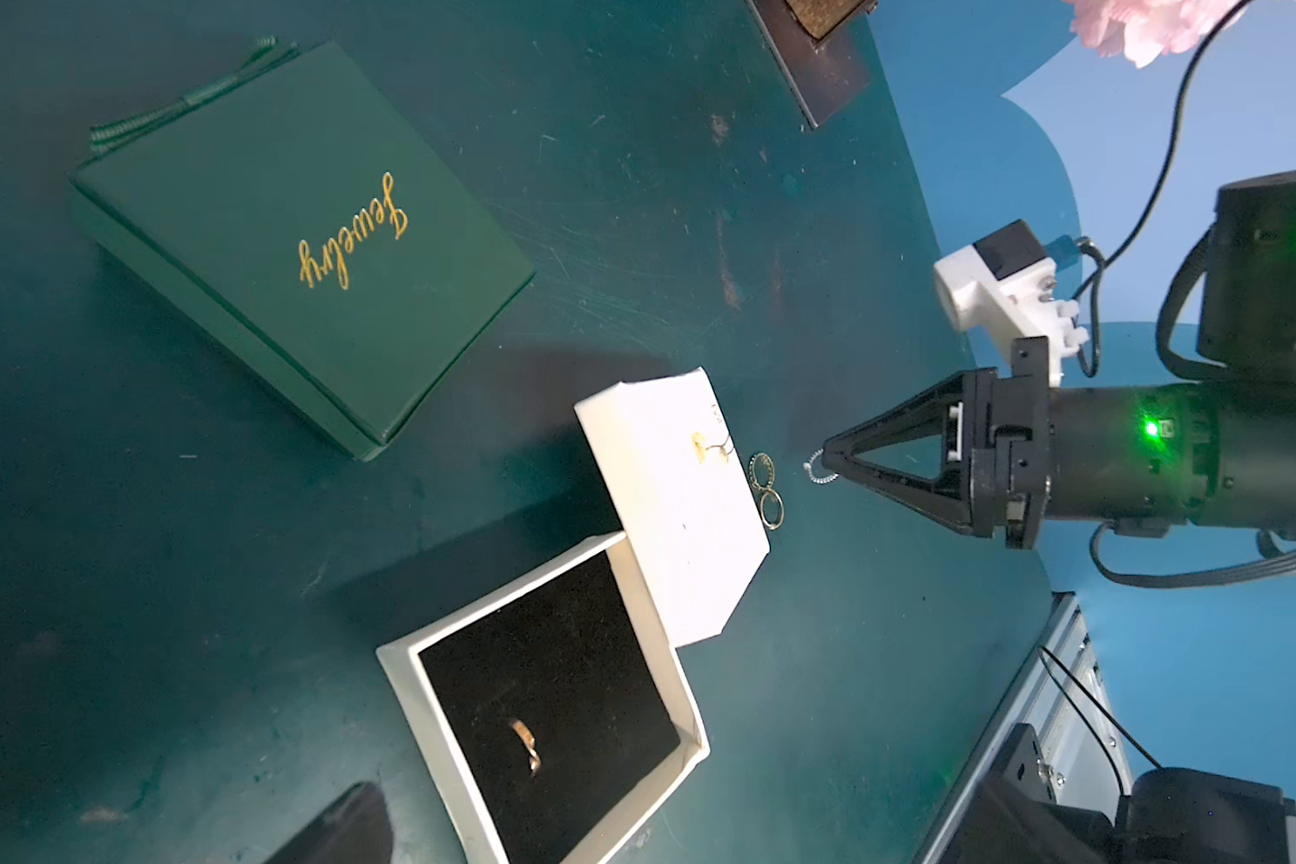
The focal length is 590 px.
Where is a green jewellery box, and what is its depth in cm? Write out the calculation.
Position in the image: (273, 198)
Edge pixels: (204, 330), (394, 110)
Apparent size = √((394 - 204)² + (330 - 110)²) = 291 px
Real size ≈ 8.1 cm
Depth = focal length × real size / apparent size = 590 × 8.1 / 291 = 16.4 cm
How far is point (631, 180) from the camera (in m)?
0.29
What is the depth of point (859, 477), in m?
0.30
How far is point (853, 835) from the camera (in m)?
0.30
